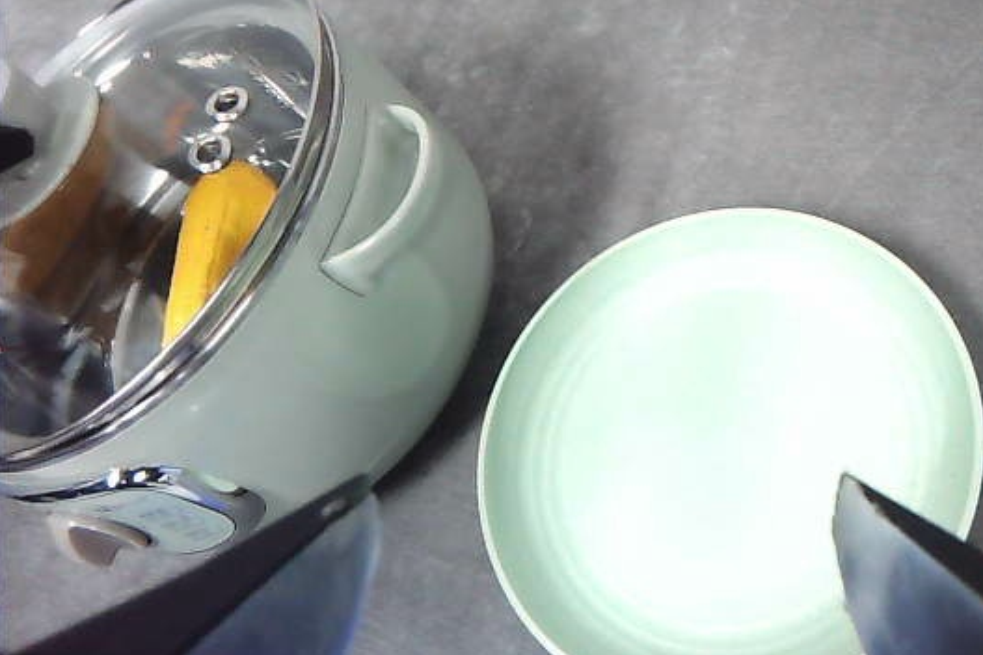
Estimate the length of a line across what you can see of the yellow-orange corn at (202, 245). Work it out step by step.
True size: about 8.8 cm
Edges: (163, 313), (250, 165)
Size in the image = sqrt((250 - 163)^2 + (313 - 165)^2) = 172 px
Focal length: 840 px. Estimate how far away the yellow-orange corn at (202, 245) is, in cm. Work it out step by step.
Depth = focal length * true size / size in the image = 840 * 8.8 / 172 = 43.0 cm
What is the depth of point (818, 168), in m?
0.39
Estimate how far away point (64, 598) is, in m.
0.47
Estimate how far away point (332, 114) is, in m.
0.32
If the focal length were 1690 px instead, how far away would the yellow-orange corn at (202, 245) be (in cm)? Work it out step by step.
Depth = focal length * true size / size in the image = 1690 * 8.8 / 172 = 86.5 cm
